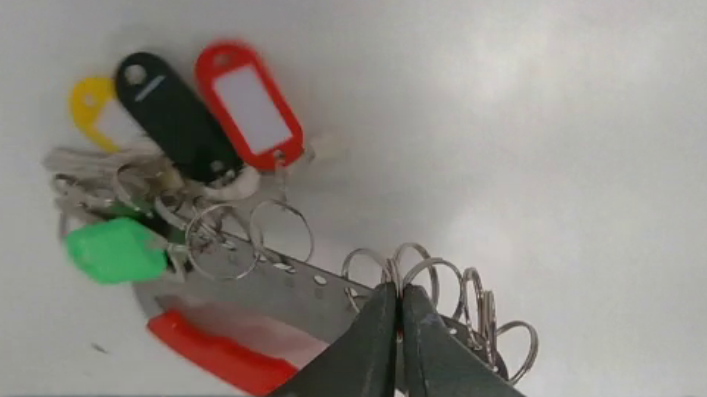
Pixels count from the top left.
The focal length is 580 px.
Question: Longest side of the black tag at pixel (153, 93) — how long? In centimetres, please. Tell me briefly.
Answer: My estimate is 4.8 cm.

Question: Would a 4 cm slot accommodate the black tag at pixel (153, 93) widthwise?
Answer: yes

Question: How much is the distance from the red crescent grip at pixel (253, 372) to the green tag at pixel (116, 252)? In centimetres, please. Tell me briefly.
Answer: Around 6.4 cm.

